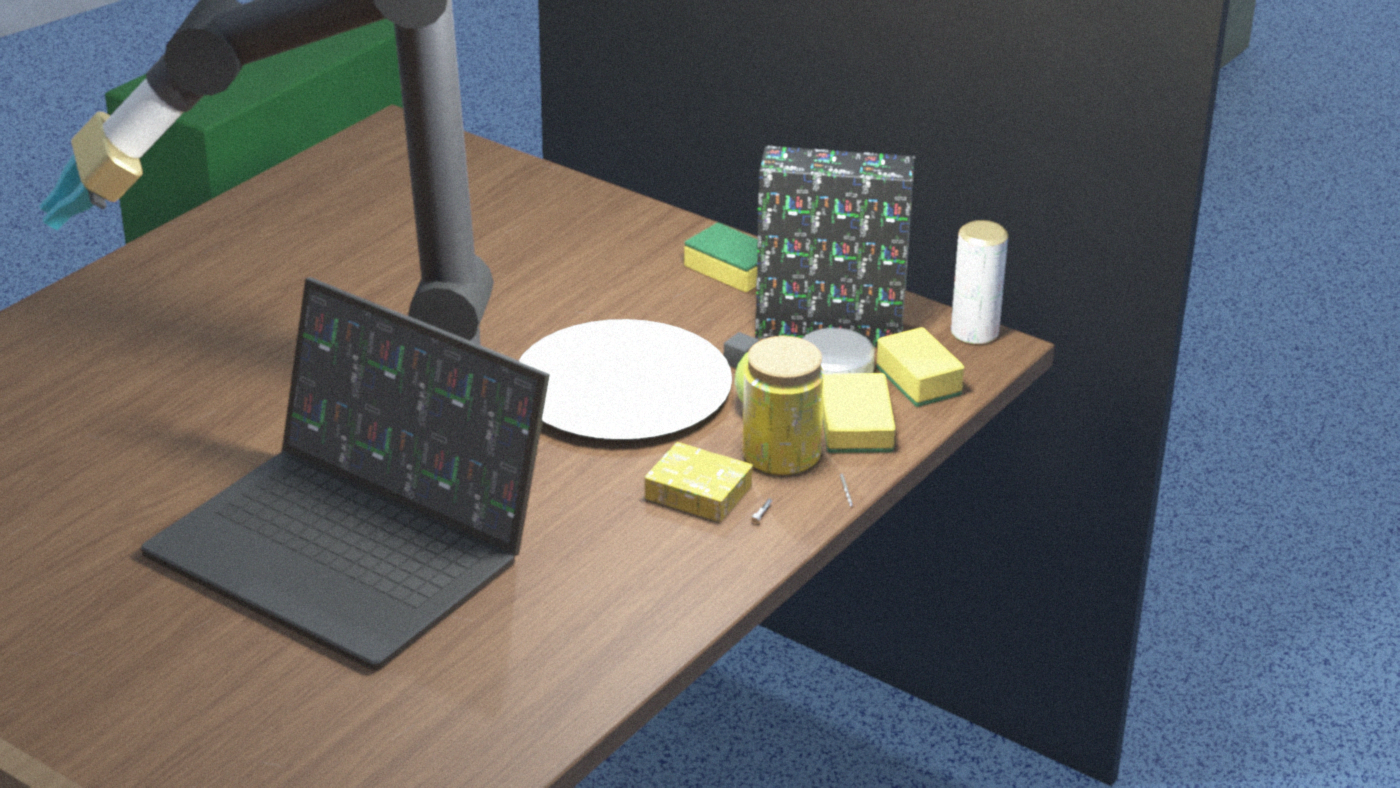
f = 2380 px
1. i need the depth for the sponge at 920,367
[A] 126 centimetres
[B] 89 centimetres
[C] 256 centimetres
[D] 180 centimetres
C
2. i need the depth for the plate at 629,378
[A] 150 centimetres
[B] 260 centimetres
B
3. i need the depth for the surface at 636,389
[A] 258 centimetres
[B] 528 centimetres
A
